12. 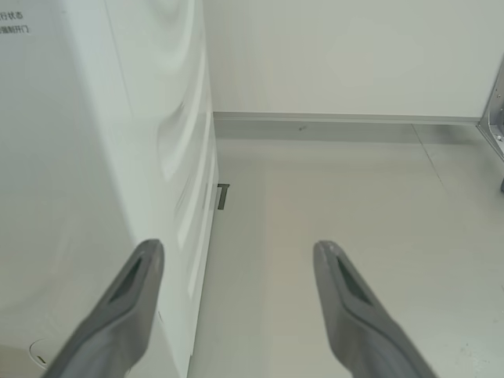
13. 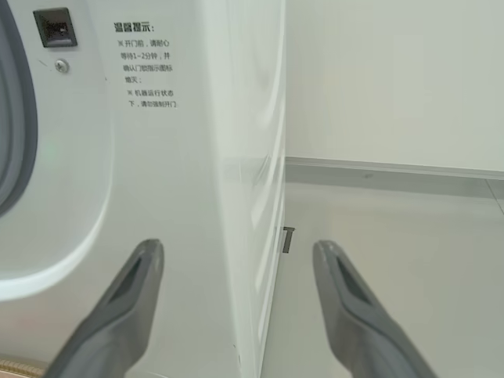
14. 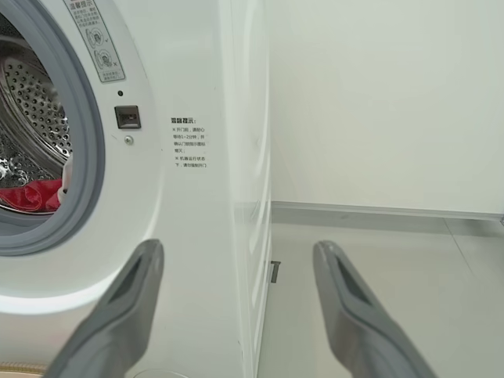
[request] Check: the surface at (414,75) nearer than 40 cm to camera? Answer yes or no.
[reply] no
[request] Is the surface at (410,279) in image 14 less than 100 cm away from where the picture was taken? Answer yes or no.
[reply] yes
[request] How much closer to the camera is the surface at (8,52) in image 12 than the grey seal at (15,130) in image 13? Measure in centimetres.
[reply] 6.6
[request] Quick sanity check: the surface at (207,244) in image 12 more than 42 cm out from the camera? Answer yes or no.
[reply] yes
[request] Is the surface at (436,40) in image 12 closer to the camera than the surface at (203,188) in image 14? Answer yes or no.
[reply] no
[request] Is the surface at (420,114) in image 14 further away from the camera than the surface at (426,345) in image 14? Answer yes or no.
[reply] yes
